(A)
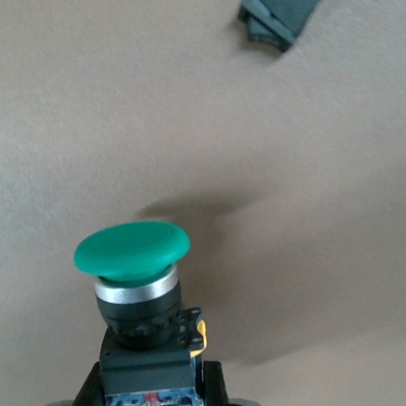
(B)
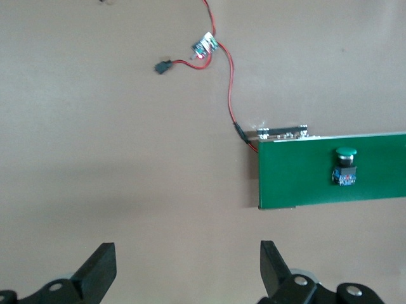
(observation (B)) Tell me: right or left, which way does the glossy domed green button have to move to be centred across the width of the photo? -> left
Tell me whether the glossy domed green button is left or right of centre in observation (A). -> left
